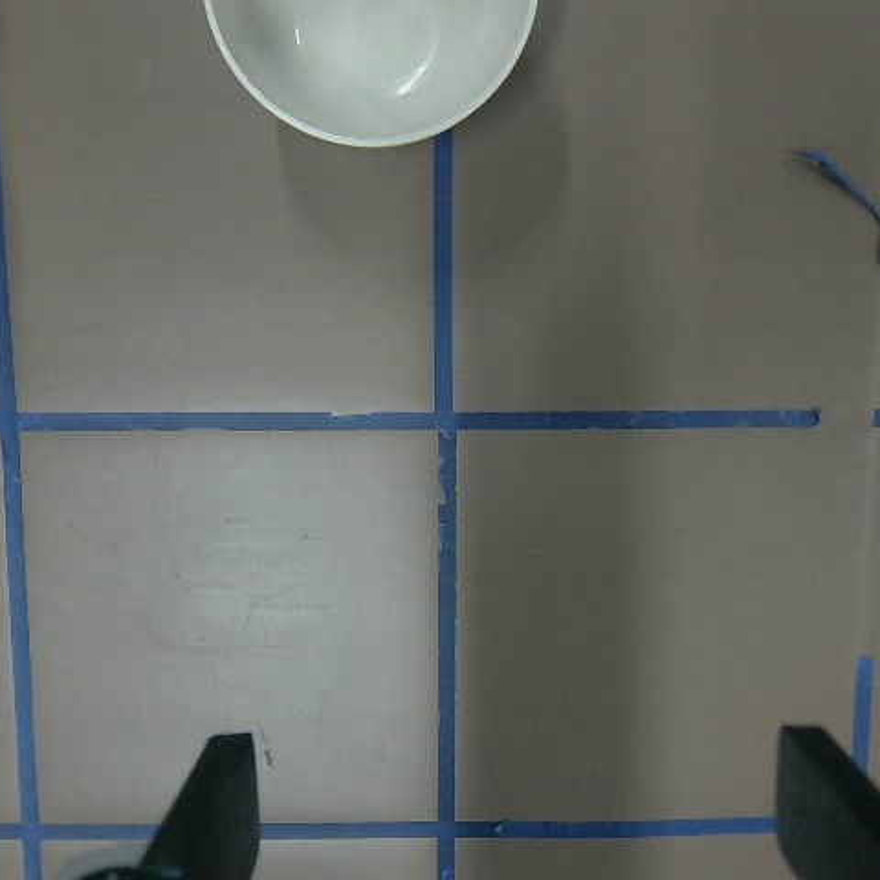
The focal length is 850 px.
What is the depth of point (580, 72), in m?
0.444
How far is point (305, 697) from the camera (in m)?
0.482
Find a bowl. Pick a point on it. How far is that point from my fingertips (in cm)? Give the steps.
Where the fingertips would meet: at (510, 748), depth ~ 16.0 cm
Bowl: at (356, 72), depth ~ 43.2 cm
Forward = object depth - fingertip depth = 43.2 - 16.0 = 27.2 cm
Right of the fingertips ~ -5.7 cm
Down from the fingertips ~ -24.6 cm
Total distance = sqrt(forward**2 + right**2 + down**2) = sqrt(27.2**2 + (-5.7)**2 + (-24.6)**2) = 37.1 cm
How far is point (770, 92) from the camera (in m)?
0.447
